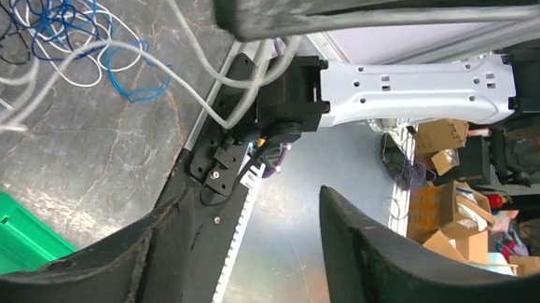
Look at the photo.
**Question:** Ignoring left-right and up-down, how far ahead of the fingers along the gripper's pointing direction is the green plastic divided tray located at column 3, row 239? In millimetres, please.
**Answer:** 42 millimetres

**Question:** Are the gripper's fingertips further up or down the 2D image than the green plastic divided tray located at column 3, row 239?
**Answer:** up

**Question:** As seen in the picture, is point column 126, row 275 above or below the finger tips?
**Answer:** below

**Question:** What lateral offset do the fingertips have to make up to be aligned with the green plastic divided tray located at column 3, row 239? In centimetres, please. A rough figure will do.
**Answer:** 19 centimetres to the left

